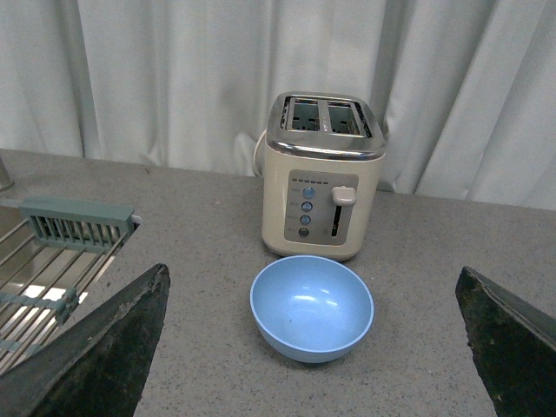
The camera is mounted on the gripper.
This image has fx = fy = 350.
the grey-green slotted holder at (76, 223) depth estimate - 584 millimetres
the blue bowl at (311, 306) z distance from camera - 430 millimetres
point-to-point distance the grey-green slotted holder at (76, 223)–the blue bowl at (311, 306) - 424 millimetres
